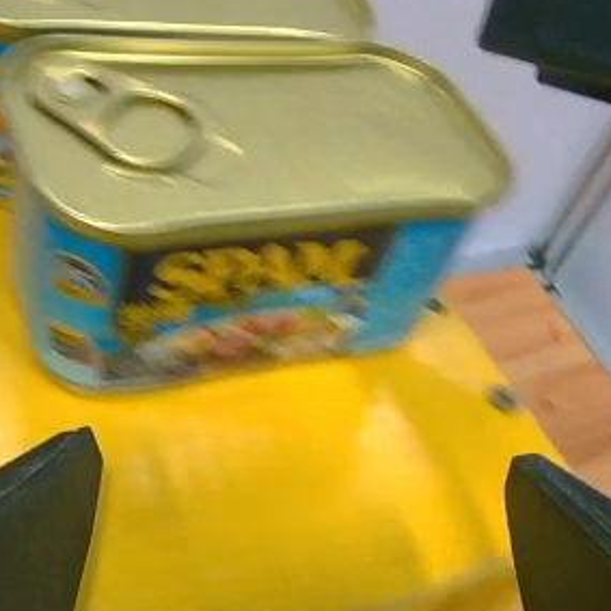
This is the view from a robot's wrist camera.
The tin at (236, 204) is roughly 96mm across.
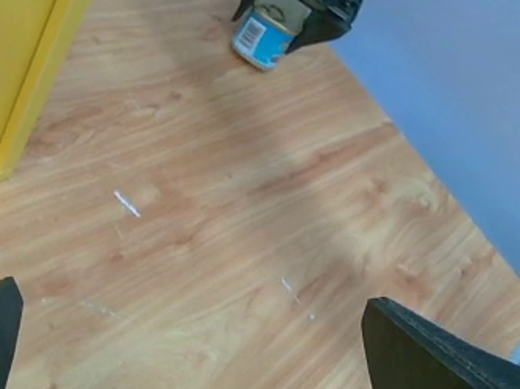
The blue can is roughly 50mm across.
